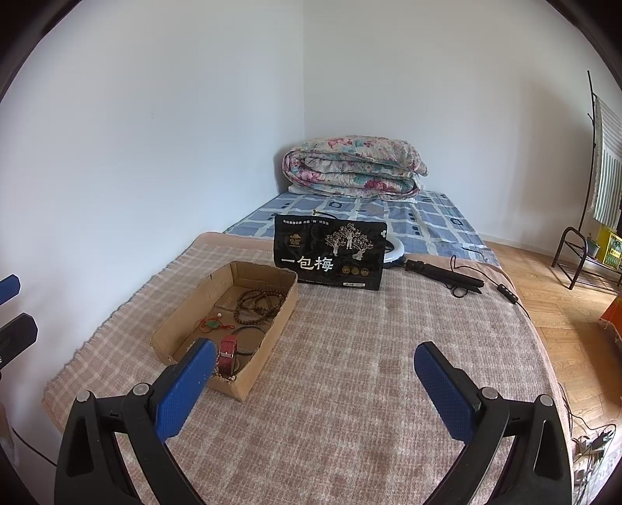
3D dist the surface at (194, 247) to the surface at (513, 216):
2093 millimeters.
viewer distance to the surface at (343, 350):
378 millimeters.
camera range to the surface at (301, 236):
504 millimeters.
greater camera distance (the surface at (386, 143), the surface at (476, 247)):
The surface at (386, 143).
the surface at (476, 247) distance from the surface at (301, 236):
675 millimeters.
